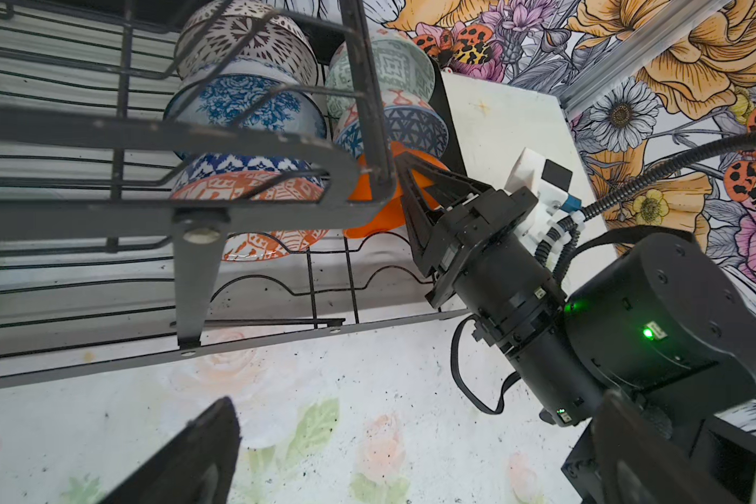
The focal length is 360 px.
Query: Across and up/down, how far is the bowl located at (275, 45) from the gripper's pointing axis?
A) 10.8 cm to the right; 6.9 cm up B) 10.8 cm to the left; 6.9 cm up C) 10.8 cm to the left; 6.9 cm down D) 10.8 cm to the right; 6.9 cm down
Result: B
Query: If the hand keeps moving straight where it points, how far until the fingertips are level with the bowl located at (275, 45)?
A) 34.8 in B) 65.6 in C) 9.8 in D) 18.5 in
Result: C
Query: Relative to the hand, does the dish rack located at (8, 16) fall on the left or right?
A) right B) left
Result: B
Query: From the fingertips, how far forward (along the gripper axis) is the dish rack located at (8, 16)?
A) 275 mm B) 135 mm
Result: A
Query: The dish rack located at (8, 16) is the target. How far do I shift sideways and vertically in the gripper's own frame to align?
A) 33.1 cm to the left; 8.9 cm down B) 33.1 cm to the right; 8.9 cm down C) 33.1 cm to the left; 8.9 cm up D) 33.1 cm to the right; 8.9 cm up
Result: C
